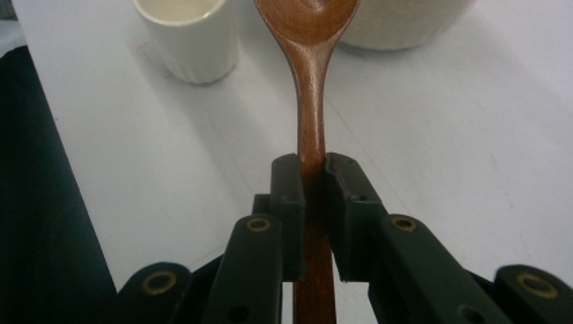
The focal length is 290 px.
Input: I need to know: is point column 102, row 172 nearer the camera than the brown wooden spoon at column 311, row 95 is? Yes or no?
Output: no
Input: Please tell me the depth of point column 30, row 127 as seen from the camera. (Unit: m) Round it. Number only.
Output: 0.30
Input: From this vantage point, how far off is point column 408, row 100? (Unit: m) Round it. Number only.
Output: 0.25
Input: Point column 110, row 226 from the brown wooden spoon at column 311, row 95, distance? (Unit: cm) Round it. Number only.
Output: 19
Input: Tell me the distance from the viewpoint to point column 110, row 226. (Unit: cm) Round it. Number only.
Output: 21
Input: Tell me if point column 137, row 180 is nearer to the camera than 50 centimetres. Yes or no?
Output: yes
